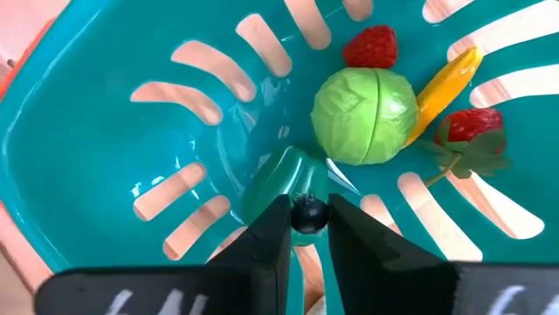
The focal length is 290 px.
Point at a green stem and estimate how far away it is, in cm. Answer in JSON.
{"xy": [457, 156], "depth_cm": 14.3}
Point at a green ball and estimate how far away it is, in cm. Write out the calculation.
Location: (363, 115)
Edges: (311, 116), (417, 116)
Span in the image = 417 − 311 = 106 px
Actual span ≈ 5.0 cm
Distance = focal length × actual span / span in the image = 290 × 5.0 / 106 = 13.7 cm
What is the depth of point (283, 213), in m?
0.088
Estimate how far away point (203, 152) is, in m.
0.183
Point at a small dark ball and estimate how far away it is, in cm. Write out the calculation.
Location: (309, 210)
Edges: (310, 194), (310, 233)
Span in the image = 233 − 194 = 39 px
Actual span ≈ 1.4 cm
Distance = focal length × actual span / span in the image = 290 × 1.4 / 39 = 10.4 cm
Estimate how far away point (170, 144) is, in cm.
16.8
